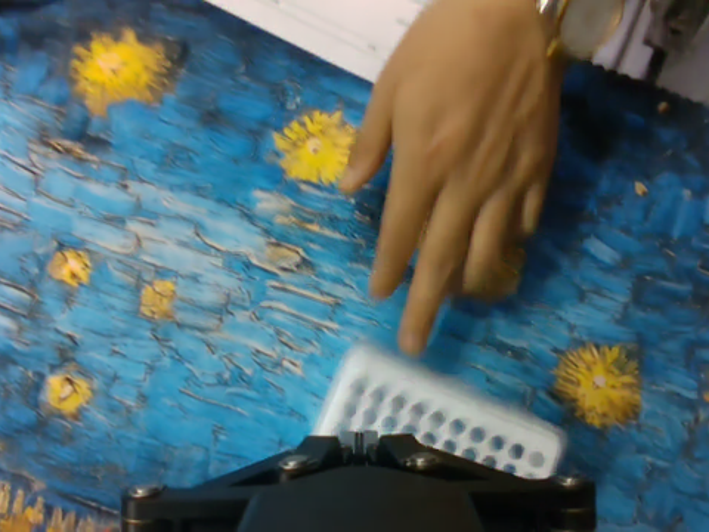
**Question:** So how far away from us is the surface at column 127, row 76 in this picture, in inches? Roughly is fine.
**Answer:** Approximately 15 inches.

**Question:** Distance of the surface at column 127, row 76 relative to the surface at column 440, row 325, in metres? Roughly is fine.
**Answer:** Somewhere around 0.23 metres.

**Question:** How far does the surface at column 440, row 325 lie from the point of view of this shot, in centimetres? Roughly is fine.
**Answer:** That's 38 centimetres.

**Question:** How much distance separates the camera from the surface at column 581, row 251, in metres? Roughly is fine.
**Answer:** Its depth is about 0.38 metres.

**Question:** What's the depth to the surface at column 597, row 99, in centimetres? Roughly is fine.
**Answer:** About 39 centimetres.

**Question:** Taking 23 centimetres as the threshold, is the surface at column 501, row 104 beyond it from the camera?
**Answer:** Yes.

